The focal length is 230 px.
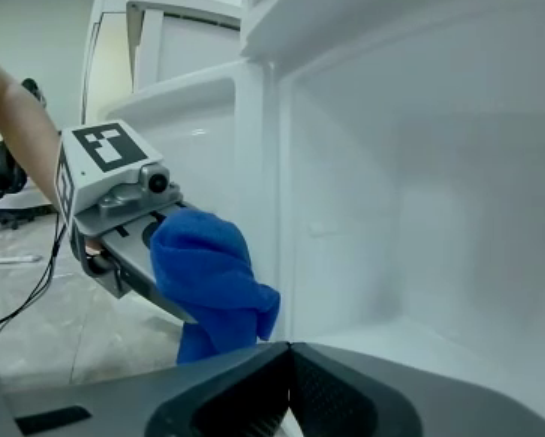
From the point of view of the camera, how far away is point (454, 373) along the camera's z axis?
0.571 ft

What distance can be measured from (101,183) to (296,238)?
0.185 meters

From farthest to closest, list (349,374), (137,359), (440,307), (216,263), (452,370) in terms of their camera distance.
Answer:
(137,359), (440,307), (452,370), (216,263), (349,374)

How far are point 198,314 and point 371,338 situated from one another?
0.768 feet

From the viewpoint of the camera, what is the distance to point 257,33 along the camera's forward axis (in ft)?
0.539

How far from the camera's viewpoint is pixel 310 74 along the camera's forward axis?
0.183 meters

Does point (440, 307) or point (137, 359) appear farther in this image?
point (137, 359)

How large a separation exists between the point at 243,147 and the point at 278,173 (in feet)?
0.144

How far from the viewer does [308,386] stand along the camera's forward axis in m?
0.082

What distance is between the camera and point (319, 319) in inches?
10.27

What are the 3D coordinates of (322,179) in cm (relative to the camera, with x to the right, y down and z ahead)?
(5.2, -4.2, 23.6)

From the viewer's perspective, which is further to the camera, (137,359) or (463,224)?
(137,359)

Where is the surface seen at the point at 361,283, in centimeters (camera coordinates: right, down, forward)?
(11.6, 8.4, 27.7)

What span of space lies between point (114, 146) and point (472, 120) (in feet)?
1.146

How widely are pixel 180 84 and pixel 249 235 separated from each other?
0.653 feet

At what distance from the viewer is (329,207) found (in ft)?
0.808

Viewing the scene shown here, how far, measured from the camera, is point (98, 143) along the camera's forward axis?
0.538ft

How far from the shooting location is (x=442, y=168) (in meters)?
0.224

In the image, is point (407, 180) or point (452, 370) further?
point (407, 180)

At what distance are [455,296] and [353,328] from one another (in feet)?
0.449

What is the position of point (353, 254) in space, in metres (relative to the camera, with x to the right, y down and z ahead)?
(0.100, 0.044, 0.268)

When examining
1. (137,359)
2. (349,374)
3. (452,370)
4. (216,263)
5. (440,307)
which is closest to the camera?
(349,374)

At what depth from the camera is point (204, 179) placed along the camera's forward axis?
0.296 meters
